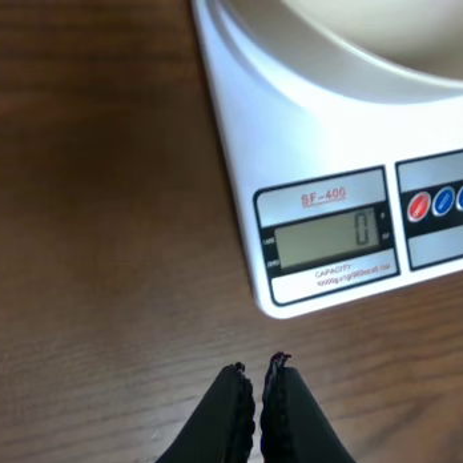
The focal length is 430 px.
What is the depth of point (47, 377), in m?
0.191
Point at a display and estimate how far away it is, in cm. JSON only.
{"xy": [335, 234], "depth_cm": 20.5}
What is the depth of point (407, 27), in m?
0.201
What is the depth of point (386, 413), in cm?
22.7
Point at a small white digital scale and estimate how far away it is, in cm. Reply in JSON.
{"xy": [374, 185], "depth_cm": 20.8}
